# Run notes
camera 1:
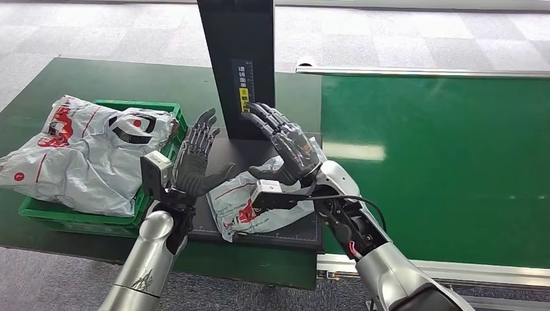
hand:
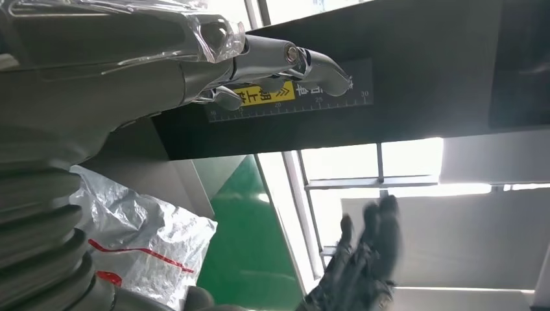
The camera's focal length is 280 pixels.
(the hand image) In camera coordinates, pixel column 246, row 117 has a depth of 33.4 cm.
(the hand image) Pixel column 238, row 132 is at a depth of 34.9 cm.
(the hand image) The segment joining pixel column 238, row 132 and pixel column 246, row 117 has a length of 2.6 cm.
